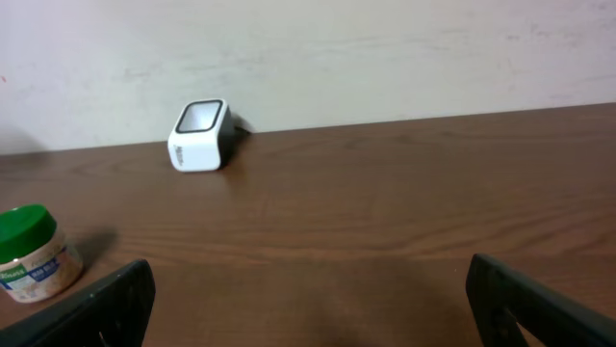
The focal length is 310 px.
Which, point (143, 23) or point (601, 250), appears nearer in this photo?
point (601, 250)

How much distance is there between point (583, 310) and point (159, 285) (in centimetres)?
34.1

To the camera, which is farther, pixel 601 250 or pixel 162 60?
pixel 162 60

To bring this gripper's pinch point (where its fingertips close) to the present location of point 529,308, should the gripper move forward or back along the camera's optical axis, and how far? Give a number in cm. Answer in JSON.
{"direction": "back", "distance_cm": 2.5}

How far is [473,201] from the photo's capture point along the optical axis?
36.2cm

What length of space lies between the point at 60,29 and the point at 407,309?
0.719 m

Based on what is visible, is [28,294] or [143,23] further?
[143,23]

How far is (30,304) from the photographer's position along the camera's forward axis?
0.323 m

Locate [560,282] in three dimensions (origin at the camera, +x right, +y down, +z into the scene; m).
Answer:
(0.215, 0.093, 0.260)

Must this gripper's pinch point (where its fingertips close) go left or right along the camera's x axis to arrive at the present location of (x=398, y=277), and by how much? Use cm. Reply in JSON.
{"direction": "right", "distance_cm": 8.7}

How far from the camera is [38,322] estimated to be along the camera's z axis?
64mm

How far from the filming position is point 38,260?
11.90 inches

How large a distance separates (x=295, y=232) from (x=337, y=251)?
2.26 inches

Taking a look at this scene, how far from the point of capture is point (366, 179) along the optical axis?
43.2cm

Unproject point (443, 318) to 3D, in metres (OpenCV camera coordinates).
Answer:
(0.111, 0.117, 0.248)

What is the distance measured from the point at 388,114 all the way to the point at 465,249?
33.1 cm

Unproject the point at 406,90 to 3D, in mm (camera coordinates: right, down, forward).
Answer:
(180, -145, 553)

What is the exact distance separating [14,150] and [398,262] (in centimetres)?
88.4

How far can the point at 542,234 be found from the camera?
12.03 inches

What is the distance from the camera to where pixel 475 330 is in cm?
23.7

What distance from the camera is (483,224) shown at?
330 millimetres

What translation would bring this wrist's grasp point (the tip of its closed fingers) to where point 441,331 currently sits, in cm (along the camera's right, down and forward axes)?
(10.5, 8.8, 14.5)

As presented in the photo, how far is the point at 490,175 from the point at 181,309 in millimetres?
390

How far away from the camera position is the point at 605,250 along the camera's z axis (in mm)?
280

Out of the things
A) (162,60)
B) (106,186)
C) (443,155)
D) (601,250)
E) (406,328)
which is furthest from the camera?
(162,60)

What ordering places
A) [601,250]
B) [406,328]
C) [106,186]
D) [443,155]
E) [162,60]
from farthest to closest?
[162,60]
[106,186]
[443,155]
[601,250]
[406,328]

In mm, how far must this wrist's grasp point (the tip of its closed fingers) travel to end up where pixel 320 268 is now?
223
